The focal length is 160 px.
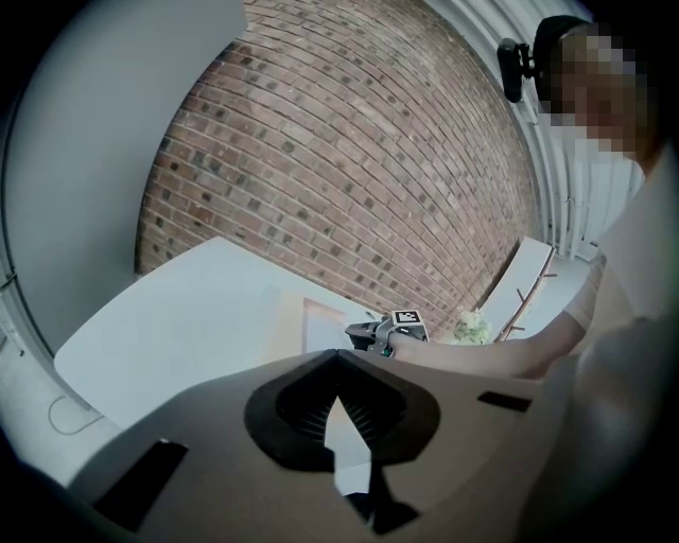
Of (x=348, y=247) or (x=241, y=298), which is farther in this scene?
(x=348, y=247)

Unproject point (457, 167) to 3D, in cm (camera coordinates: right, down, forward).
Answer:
(60.4, -52.1, 60.7)

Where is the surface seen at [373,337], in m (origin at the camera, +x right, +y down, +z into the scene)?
(0.081, 0.149, 0.334)

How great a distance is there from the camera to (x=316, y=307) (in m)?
0.465

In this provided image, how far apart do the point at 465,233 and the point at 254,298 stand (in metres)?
1.091

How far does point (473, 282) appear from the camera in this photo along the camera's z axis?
0.997 m

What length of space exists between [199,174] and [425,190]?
92.2 centimetres

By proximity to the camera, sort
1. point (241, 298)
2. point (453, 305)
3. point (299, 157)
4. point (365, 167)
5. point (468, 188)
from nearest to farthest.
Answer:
point (241, 298)
point (299, 157)
point (365, 167)
point (468, 188)
point (453, 305)

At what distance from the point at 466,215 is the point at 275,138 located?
0.999m

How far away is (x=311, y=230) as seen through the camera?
0.606 m

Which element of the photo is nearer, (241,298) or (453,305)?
(241,298)

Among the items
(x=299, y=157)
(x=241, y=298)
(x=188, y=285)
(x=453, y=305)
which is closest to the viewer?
(x=188, y=285)

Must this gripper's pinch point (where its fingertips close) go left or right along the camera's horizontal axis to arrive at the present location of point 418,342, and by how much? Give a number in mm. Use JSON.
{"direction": "right", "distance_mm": 150}

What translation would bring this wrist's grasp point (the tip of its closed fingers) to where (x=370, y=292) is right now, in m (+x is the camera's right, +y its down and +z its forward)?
(0.162, 0.057, 0.688)

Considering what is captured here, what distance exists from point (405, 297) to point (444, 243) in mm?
371

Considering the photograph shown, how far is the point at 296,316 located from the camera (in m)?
0.329

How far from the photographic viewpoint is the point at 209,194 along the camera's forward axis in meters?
0.457

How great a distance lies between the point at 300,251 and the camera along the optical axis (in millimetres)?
633

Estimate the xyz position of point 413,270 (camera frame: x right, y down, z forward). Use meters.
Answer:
(0.403, 0.002, 0.804)

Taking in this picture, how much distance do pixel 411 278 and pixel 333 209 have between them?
21.69 inches

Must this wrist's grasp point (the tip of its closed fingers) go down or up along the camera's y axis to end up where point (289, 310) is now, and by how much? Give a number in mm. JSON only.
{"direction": "down", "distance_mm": 34}

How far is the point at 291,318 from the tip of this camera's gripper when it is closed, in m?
0.236

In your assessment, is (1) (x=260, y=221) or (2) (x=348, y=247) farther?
(2) (x=348, y=247)

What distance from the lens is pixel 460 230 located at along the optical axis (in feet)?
2.523

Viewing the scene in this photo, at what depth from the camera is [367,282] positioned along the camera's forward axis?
76.9cm

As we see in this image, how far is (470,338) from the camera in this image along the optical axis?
1.626 feet

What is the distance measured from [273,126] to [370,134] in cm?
35.6
